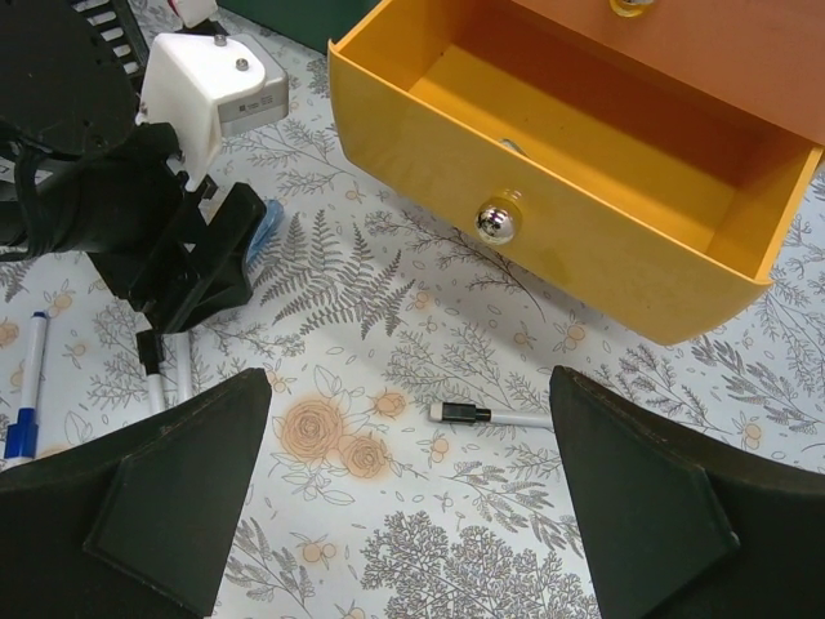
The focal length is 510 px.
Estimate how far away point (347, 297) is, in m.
0.381
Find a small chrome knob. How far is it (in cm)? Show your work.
Position in the image: (496, 219)
Edge pixels: (496, 200), (496, 244)
Size in pixels = 244 − 200 = 44 px
Real size ≈ 2.1 cm
Depth = focal length × real size ÷ size in pixels = 510 × 2.1 ÷ 44 = 24.3 cm
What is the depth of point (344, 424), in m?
0.348
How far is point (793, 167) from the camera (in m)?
0.234
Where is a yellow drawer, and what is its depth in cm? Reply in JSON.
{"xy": [654, 194], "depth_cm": 30.2}
